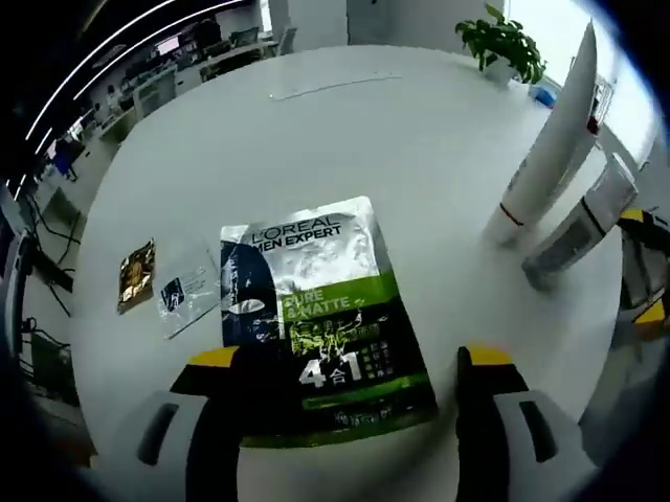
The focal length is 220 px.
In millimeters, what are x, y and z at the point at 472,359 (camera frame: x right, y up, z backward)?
(55, -45, -71)

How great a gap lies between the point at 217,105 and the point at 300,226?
41.4 cm

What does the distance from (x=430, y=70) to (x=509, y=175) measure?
0.50 m

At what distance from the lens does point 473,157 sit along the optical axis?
203 millimetres

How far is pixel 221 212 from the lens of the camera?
17.2cm

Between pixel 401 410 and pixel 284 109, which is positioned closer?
pixel 401 410

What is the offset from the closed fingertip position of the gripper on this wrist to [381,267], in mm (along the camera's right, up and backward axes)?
(29, 40, -15)

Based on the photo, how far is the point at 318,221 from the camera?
0.16 meters

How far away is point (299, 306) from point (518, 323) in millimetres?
152

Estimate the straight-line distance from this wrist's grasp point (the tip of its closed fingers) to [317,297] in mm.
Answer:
26

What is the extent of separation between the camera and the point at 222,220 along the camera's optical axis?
6.61 inches

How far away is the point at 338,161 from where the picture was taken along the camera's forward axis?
197 mm

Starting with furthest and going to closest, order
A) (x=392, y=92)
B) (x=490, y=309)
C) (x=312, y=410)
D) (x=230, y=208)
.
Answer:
(x=392, y=92) > (x=230, y=208) > (x=490, y=309) > (x=312, y=410)

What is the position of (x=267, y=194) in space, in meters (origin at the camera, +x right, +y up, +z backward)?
(-0.062, 0.049, -0.179)

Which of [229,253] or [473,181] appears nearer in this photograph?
[229,253]

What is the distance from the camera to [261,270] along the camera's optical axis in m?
0.14

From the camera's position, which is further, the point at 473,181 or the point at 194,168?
the point at 194,168

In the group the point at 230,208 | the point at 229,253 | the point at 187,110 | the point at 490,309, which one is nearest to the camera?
the point at 490,309

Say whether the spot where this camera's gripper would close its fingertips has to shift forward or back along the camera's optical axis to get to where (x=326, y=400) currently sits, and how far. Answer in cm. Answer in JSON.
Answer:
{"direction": "back", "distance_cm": 2.8}

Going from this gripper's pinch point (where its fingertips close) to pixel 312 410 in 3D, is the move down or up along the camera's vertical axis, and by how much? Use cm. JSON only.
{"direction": "down", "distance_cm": 3.2}

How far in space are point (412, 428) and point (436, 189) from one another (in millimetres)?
180

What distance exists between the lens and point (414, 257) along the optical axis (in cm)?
14.2

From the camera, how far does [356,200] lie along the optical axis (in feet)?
0.56

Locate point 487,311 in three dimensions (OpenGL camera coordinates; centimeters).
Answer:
(9.9, -4.0, -12.1)

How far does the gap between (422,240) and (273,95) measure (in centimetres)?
36.7

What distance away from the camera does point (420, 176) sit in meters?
0.18

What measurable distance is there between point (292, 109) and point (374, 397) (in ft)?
1.13
